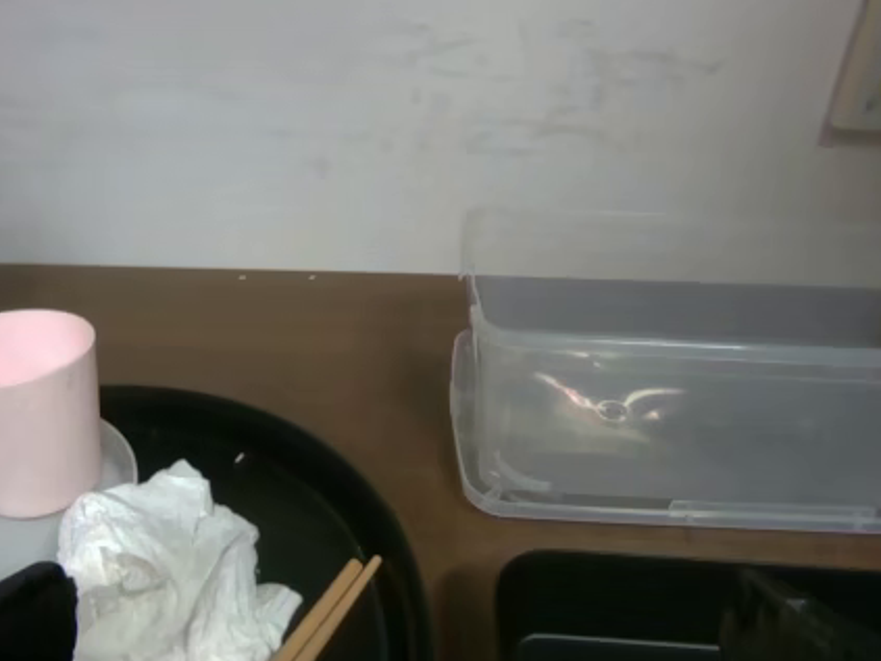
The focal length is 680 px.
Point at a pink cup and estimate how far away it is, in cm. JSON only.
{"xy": [40, 468], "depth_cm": 31.5}
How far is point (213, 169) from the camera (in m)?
0.590
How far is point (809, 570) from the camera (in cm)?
26.1
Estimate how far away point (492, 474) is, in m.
0.350
